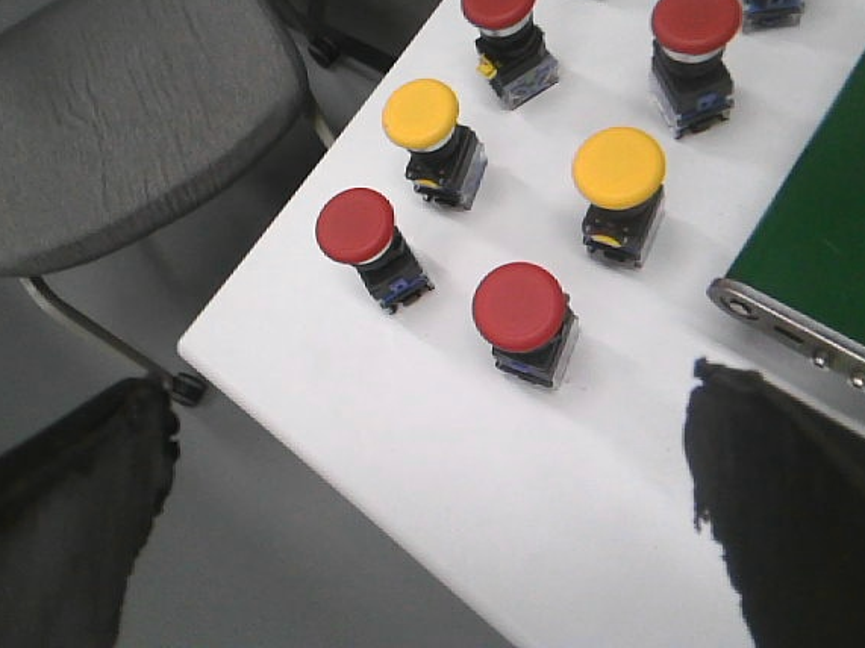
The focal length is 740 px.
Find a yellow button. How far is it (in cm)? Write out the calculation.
Location: (620, 164)
Endpoints: (573, 168), (664, 168)
Apparent size = 664 − 573 = 91 px
Actual size ≈ 3.7 cm
Depth = focal length × actual size ÷ apparent size = 740 × 3.7 ÷ 91 = 30.1 cm
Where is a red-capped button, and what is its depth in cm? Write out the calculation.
Location: (520, 306)
Endpoints: (487, 339), (551, 275)
Apparent size = √((551 − 487)² + (339 − 275)²) = 91 px
Actual size ≈ 3.7 cm
Depth = focal length × actual size ÷ apparent size = 740 × 3.7 ÷ 91 = 30.1 cm
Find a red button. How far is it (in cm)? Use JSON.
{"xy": [697, 15], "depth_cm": 33.1}
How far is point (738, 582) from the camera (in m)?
0.095
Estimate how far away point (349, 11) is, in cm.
122.7
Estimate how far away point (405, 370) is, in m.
0.384
